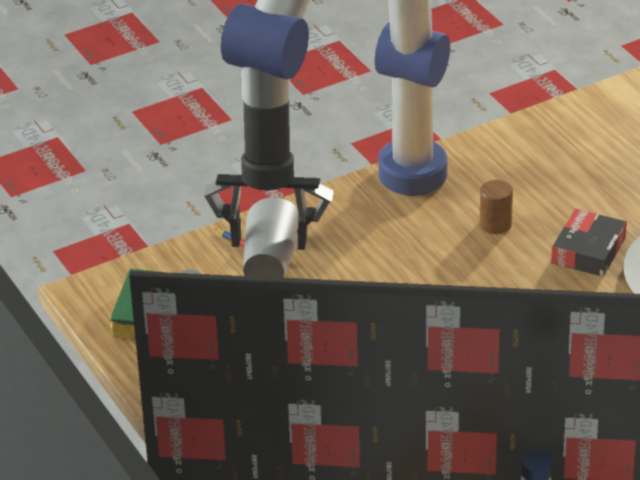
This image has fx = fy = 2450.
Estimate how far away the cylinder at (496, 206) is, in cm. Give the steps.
Actual size ≈ 6.8 cm
Opposite edges: (495, 233), (497, 180)
Size in the image = sqrt((497 - 495)^2 + (233 - 180)^2) = 53 px
Depth = focal length * actual size / size in the image = 2450 * 6.8 / 53 = 314.3 cm
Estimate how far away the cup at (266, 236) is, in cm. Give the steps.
Actual size ≈ 6.0 cm
Opposite edges: (245, 235), (296, 239)
Size in the image = sqrt((296 - 245)^2 + (239 - 235)^2) = 51 px
Depth = focal length * actual size / size in the image = 2450 * 6.0 / 51 = 288.2 cm
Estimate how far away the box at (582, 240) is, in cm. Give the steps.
Actual size ≈ 7.7 cm
Opposite edges: (559, 234), (618, 250)
Size in the image = sqrt((618 - 559)^2 + (250 - 234)^2) = 61 px
Depth = focal length * actual size / size in the image = 2450 * 7.7 / 61 = 309.3 cm
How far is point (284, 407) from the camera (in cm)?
253.8
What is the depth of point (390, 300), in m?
2.432
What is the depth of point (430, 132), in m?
3.185
